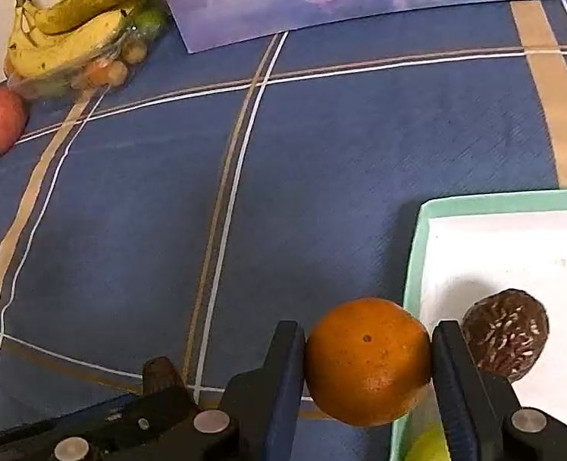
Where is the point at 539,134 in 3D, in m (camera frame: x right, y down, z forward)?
(0.142, -0.054, 0.229)

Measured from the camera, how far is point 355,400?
11.2 cm

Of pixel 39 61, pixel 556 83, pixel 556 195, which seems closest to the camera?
pixel 556 195

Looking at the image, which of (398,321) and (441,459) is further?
(441,459)

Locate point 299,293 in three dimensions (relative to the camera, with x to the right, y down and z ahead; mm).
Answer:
(8, 33, 244)

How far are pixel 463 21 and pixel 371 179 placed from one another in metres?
0.162

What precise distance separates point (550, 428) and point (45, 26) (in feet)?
1.831

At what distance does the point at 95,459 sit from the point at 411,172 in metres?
0.222

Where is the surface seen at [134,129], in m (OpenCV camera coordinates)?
(-0.131, -0.085, 0.381)

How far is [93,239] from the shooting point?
32.9 cm

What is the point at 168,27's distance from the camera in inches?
18.57

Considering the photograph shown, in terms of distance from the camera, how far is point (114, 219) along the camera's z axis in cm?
33.1

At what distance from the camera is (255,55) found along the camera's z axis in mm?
376

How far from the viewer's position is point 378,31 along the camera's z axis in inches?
13.19

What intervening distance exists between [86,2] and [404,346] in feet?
1.482

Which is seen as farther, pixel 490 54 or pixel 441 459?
pixel 490 54

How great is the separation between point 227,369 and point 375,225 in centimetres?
11.1

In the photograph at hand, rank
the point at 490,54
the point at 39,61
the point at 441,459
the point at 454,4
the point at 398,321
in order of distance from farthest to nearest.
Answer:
the point at 39,61
the point at 454,4
the point at 490,54
the point at 441,459
the point at 398,321

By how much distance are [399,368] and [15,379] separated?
0.304m

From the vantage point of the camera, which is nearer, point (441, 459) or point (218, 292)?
point (441, 459)

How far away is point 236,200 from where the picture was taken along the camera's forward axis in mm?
293

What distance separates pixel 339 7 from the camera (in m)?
0.352

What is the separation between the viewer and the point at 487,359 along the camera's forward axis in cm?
16.5
